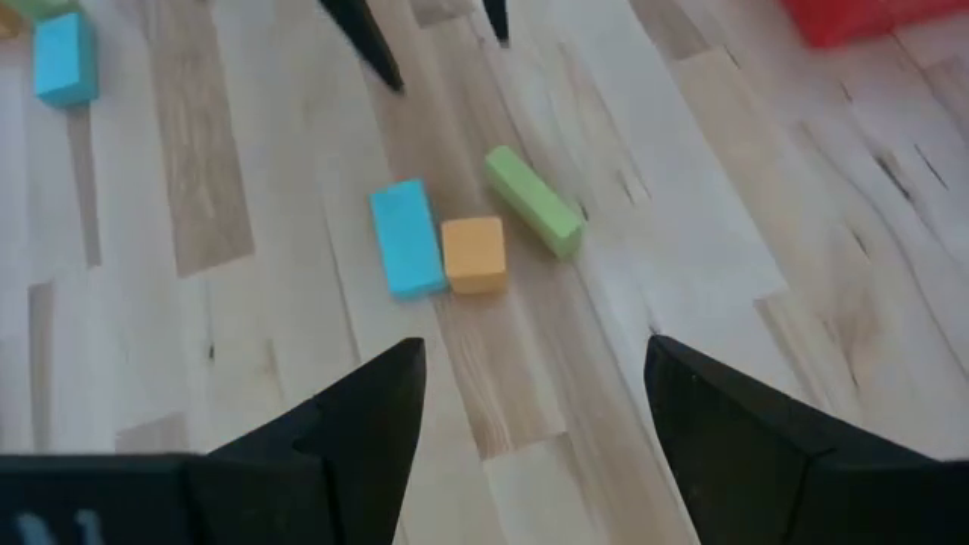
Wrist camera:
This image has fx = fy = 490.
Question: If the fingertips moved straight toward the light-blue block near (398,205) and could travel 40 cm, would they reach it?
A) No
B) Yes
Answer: B) Yes

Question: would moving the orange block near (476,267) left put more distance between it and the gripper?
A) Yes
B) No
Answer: A) Yes

